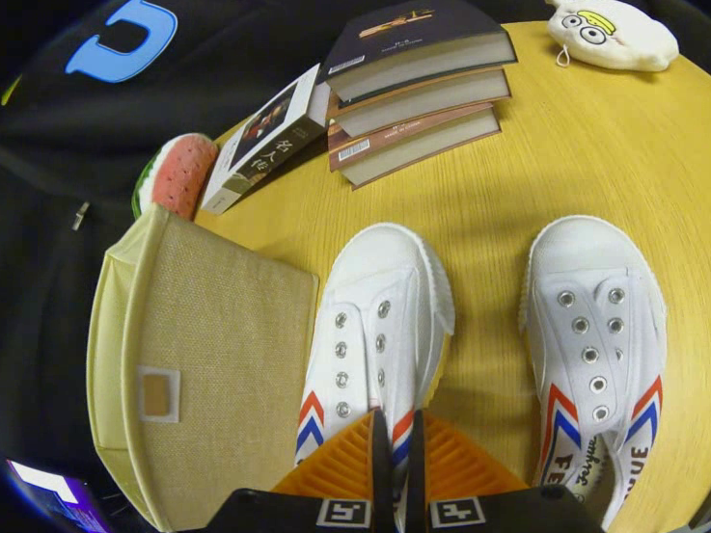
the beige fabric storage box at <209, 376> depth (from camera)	18.6 cm
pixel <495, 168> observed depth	25.1 cm
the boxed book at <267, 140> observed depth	35.6 cm
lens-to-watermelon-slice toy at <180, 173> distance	53.0 cm
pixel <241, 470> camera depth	18.0 cm
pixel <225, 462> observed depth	17.2 cm
